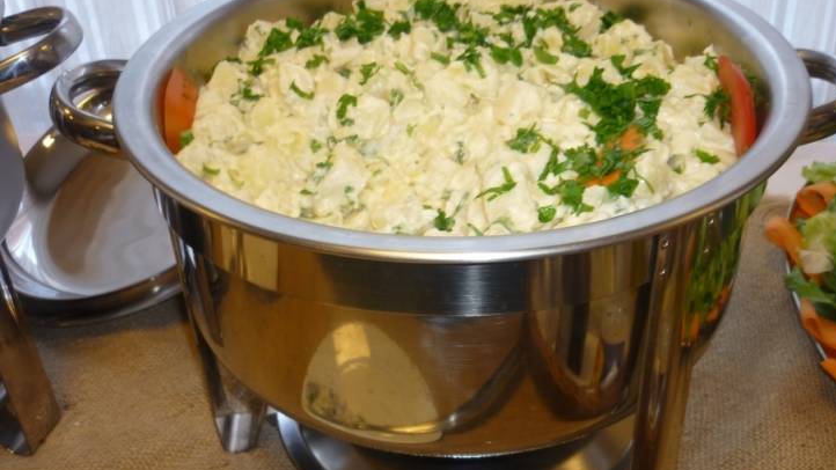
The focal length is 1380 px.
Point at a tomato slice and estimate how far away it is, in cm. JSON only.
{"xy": [739, 103], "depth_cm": 81.8}
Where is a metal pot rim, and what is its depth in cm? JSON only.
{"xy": [455, 248], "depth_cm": 65.6}
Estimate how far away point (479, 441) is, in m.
0.75
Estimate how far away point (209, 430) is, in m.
0.93
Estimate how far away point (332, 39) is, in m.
0.92
